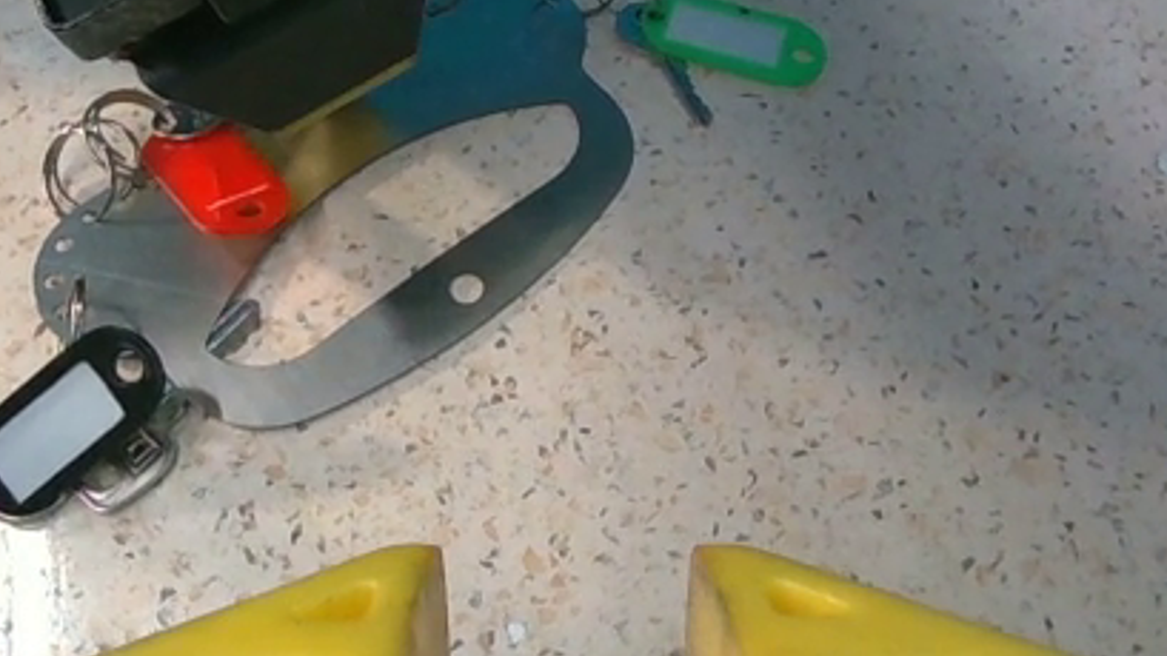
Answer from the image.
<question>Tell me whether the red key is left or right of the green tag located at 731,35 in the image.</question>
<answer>Left.</answer>
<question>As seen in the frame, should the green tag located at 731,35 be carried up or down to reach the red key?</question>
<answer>Down.</answer>
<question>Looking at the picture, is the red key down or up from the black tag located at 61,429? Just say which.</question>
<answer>Up.</answer>
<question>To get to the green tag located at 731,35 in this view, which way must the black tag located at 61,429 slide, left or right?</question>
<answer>Right.</answer>
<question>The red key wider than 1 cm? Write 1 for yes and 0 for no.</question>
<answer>1</answer>
